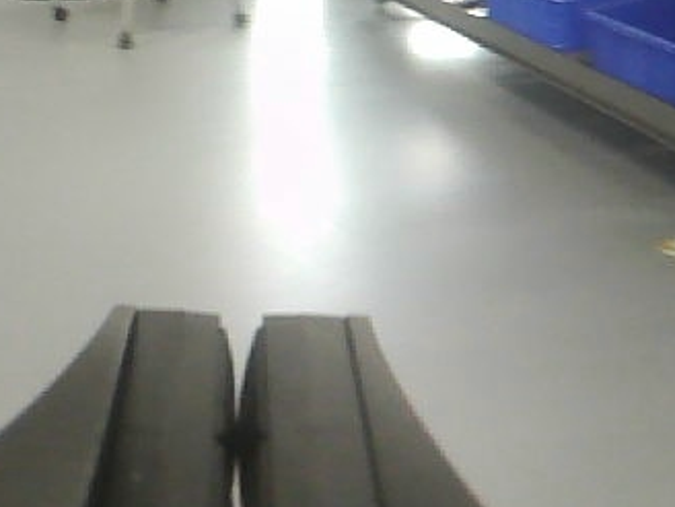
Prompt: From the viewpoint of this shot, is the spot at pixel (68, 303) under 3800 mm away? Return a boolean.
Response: True

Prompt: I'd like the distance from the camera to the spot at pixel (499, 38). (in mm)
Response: 2998 mm.

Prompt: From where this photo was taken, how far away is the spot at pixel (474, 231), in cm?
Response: 230.1 cm.

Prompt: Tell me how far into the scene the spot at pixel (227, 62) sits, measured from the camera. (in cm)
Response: 330.9 cm.

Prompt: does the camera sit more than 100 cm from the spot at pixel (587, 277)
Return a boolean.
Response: True

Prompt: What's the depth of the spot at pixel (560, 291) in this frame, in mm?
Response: 2081 mm.

